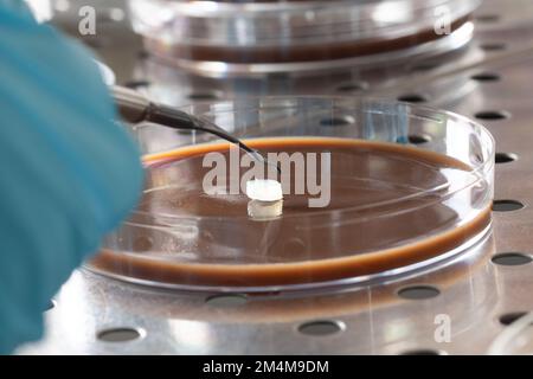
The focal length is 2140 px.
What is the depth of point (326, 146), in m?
0.48
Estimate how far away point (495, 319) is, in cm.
41.1
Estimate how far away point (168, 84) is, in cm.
56.9
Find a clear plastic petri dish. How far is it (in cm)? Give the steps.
Location: (326, 204)
Endpoints: (106, 239), (493, 168)
Size in pixels = √((493 − 106)² + (239 − 168)²) = 393 px
Actual size ≈ 8.2 cm
Depth = focal length × actual size / size in pixels = 2140 × 8.2 / 393 = 44.7 cm
